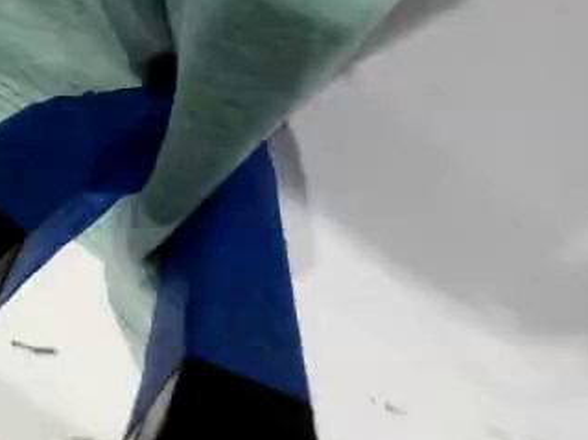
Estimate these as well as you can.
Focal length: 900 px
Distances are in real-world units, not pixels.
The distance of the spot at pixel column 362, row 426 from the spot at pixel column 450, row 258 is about 6.5 cm.
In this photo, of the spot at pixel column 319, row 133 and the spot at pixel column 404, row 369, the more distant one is the spot at pixel column 404, row 369.
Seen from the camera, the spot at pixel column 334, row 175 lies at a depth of 16.7 cm.
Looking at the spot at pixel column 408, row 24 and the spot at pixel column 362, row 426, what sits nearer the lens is the spot at pixel column 408, row 24.
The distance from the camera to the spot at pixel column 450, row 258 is 17.8 cm.
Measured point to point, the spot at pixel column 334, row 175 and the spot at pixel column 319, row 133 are 1.0 cm apart.
